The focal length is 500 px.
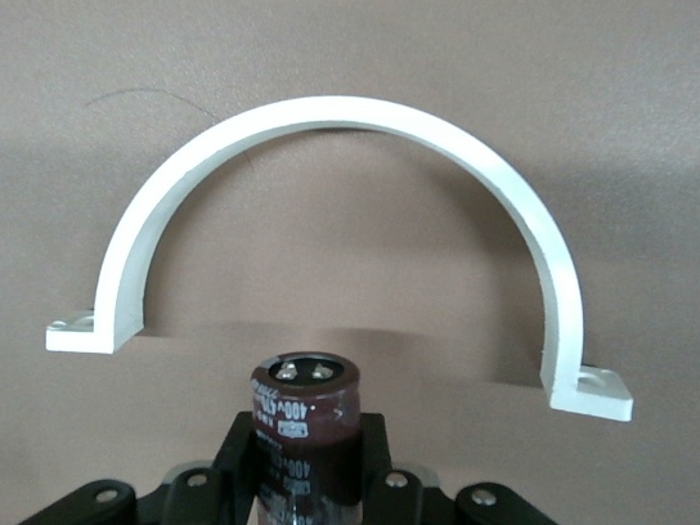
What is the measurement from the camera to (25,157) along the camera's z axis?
0.596 ft

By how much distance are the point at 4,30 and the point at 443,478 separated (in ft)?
0.759

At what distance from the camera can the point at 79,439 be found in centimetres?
20.4

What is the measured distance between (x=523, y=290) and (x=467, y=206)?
36 mm

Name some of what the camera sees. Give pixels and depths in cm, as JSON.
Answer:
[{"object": "capacitor", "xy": [304, 407], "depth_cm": 12.6}]

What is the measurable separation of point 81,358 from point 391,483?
143 millimetres

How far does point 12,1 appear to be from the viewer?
6.72 inches

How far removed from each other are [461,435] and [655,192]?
11.1cm

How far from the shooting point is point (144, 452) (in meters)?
0.203

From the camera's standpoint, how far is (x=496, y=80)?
165 mm

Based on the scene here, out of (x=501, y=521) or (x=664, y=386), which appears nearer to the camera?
(x=501, y=521)

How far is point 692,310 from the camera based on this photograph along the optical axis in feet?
0.577

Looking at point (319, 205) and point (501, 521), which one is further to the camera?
point (319, 205)

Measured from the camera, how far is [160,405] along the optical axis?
198mm

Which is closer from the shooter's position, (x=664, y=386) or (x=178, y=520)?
(x=178, y=520)

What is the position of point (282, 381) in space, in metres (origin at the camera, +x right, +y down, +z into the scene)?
(-0.019, 0.033, 0.136)

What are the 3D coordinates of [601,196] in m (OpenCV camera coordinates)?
(0.085, -0.022, 0.170)

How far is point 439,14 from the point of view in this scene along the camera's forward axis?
6.38 inches
